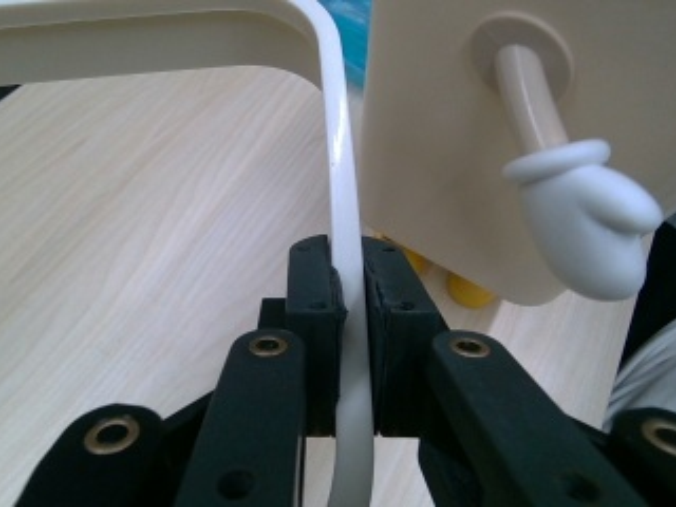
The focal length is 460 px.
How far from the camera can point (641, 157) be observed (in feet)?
0.541

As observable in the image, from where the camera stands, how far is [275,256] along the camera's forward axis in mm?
369

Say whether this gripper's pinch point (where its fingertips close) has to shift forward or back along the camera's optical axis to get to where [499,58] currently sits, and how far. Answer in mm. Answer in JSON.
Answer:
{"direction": "forward", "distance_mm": 42}

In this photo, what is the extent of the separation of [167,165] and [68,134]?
0.364 feet

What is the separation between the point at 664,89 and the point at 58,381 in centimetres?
36.4

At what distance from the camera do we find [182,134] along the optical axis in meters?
0.431

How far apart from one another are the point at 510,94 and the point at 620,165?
52 millimetres

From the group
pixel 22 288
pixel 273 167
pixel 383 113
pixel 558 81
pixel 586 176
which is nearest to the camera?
pixel 586 176

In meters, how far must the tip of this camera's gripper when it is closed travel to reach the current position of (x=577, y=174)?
0.075

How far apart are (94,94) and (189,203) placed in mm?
184

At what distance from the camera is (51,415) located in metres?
0.294

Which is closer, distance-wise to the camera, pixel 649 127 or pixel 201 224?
pixel 649 127

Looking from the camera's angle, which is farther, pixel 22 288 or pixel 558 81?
pixel 22 288

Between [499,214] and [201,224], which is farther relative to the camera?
[201,224]

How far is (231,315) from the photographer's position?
340 millimetres

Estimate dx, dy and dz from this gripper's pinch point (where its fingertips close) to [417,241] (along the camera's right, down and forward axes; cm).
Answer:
(4.7, -1.5, 17.1)

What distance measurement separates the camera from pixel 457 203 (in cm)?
23.5

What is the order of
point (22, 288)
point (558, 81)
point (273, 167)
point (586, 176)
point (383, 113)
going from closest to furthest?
point (586, 176) → point (558, 81) → point (383, 113) → point (22, 288) → point (273, 167)

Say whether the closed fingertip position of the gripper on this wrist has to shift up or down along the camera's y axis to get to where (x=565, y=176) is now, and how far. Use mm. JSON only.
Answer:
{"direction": "up", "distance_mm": 29}

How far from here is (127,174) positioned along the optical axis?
15.86 inches

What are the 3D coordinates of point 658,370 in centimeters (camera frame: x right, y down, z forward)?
(25.1, 9.2, 37.8)

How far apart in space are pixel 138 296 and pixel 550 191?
30.2 cm

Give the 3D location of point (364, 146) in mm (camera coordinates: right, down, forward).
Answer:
(14, -57, 248)

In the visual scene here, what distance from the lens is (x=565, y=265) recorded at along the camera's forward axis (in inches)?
5.64

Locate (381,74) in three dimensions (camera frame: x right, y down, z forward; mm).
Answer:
(18, -77, 198)

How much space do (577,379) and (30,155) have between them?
49.7 cm

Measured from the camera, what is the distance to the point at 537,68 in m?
0.150
